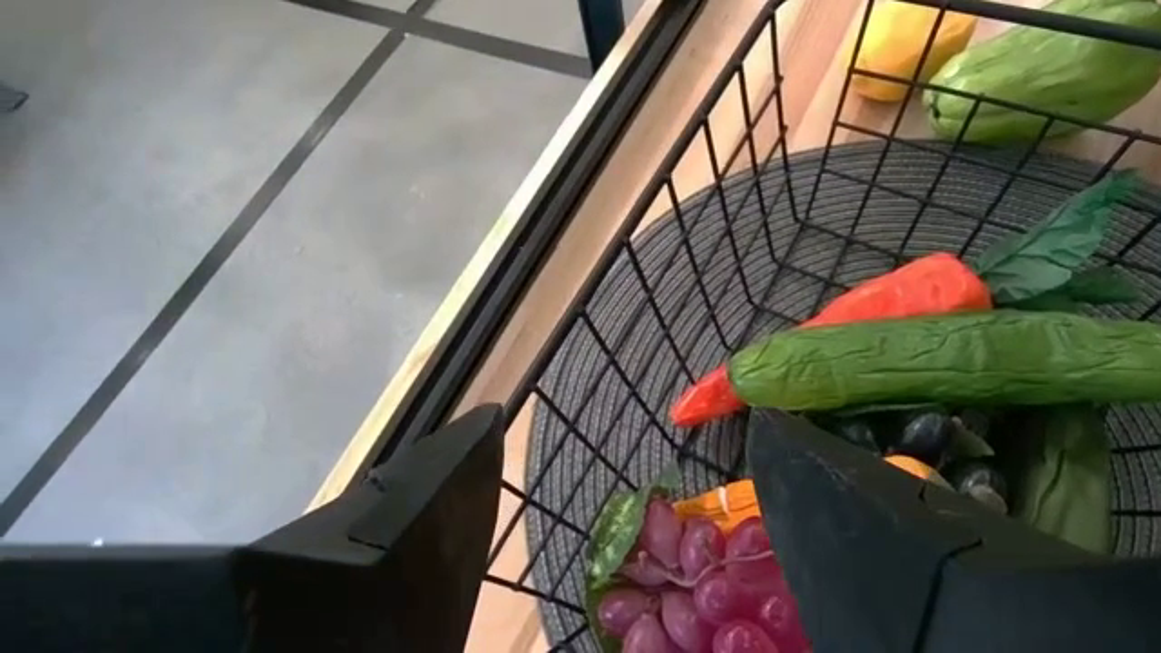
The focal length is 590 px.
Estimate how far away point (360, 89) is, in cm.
173.5
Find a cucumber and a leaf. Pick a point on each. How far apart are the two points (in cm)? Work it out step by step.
Cucumber: at (998, 356), depth: about 20.9 cm
Leaf: at (1025, 265), depth: about 24.3 cm
Gap across the image: about 5.1 cm
Depth gap = 24.3 - 20.9 = 3.4 cm
Straight-line distance = sqrt(gap across the image^2 + depth gap^2) = sqrt(5.1^2 + 3.4^2) = 6.1 cm
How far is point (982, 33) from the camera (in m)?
0.34
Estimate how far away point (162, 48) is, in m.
2.05
